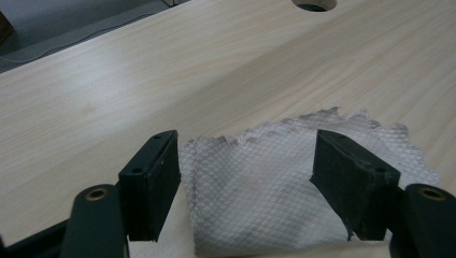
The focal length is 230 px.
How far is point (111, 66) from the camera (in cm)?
20.1
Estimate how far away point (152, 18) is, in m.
0.241
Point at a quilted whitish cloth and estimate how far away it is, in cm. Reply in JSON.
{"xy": [261, 212], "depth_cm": 9.8}
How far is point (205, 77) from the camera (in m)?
0.191
